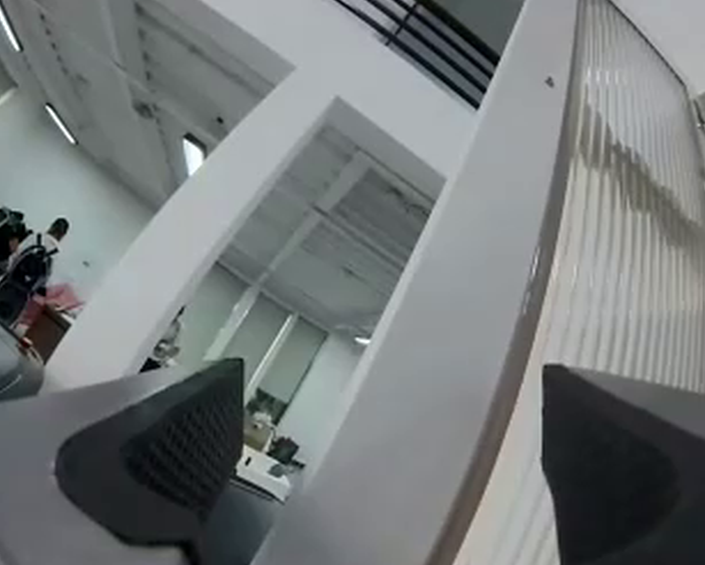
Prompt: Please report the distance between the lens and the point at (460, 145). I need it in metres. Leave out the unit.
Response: 1.53

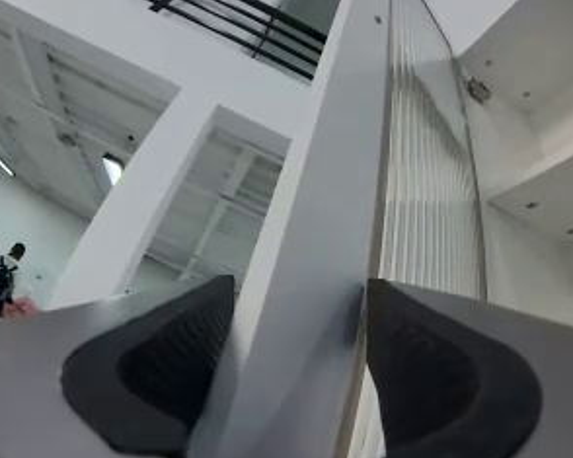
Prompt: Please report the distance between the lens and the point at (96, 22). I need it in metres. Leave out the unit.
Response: 1.27

